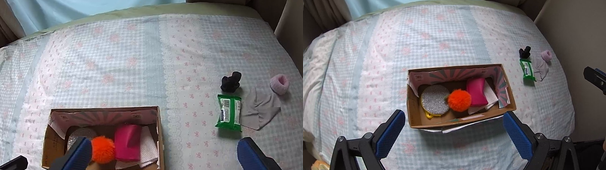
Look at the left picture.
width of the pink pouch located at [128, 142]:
7 centimeters
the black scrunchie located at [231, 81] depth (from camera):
46 centimeters
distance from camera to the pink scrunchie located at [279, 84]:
44 centimeters
